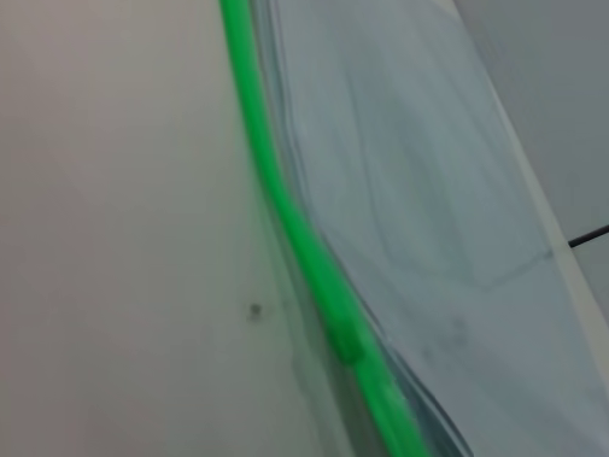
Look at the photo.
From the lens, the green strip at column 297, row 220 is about 23 centimeters away.
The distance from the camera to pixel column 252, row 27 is 26 centimeters.
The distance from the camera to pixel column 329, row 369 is 22 centimeters.
